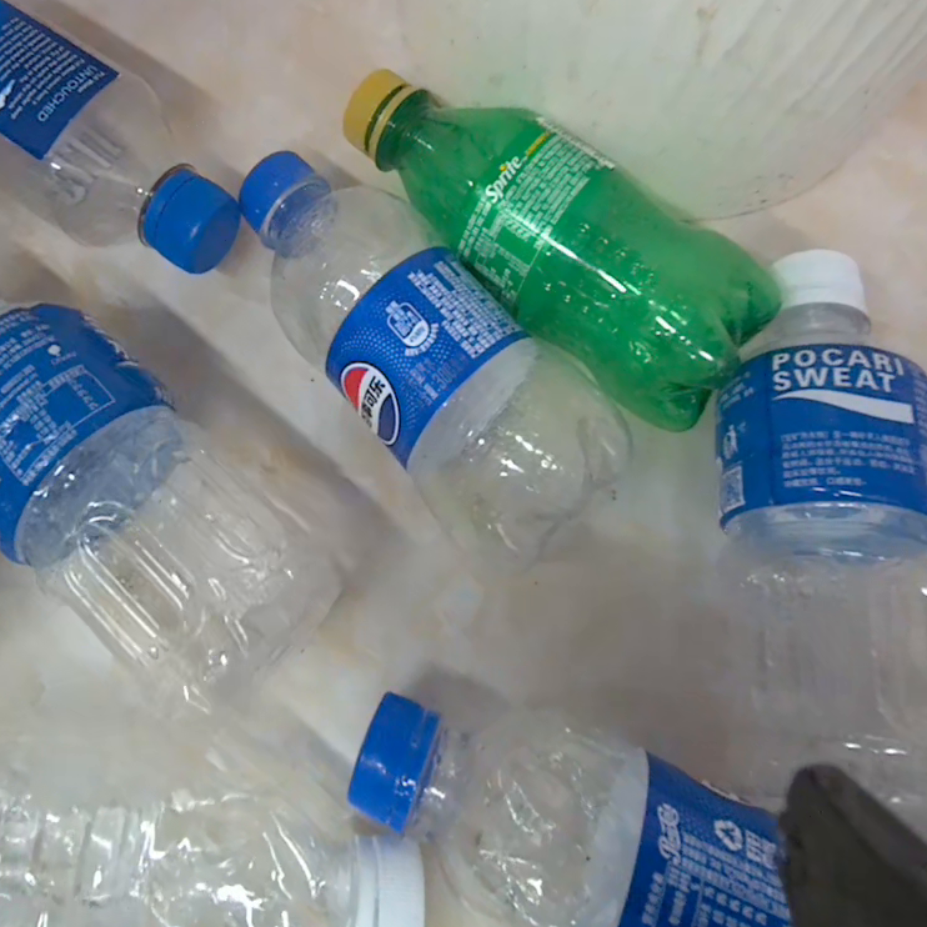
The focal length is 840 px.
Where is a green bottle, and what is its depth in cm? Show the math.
Location: (637, 290)
Edge pixels: (356, 90), (736, 366)
Apparent size = sqrt((736 - 356)**2 + (366 - 90)**2) = 470 px
True size ~ 16.1 cm
Depth = focal length * true size / apparent size = 840 * 16.1 / 470 = 28.8 cm
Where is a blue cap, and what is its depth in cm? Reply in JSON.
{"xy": [396, 753], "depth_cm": 22.6}
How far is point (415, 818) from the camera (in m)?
0.225
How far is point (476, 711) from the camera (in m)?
0.265
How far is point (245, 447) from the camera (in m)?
0.298
